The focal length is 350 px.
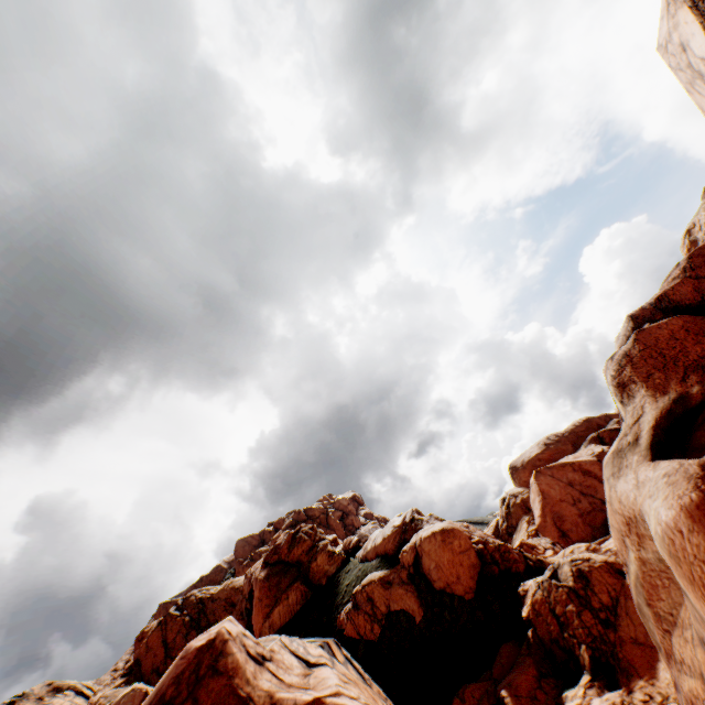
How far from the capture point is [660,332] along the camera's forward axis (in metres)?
11.1

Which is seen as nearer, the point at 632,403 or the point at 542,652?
the point at 632,403

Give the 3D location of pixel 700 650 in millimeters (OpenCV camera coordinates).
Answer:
(5935, 5088, 6020)

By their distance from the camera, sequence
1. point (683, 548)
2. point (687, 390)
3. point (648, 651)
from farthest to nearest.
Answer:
point (648, 651), point (687, 390), point (683, 548)

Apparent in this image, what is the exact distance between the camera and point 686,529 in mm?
5094

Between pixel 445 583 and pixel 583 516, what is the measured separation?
34.0m

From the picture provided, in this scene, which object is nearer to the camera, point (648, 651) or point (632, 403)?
point (632, 403)

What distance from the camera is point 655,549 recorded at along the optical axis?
715 centimetres

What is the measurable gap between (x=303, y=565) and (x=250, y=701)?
38076 mm

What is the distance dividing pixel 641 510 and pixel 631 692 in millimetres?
16346

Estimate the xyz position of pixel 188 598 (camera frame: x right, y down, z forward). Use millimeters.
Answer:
(-25697, 38676, 55375)

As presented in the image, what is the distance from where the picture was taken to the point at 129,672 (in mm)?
51531

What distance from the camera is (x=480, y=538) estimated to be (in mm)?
31172

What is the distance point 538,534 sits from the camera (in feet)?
187

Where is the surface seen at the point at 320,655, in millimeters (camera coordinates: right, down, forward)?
(-1211, 11307, 13133)

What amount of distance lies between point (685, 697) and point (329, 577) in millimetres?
40119

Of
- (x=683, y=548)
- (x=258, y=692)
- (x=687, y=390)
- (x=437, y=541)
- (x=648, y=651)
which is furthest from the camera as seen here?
(x=437, y=541)

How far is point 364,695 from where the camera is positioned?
11.3m

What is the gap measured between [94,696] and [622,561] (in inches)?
3467

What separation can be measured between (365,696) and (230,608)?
172 feet

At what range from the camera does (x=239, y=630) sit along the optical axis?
11477mm

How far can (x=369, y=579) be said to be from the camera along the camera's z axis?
3095cm

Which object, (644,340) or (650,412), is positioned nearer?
(650,412)
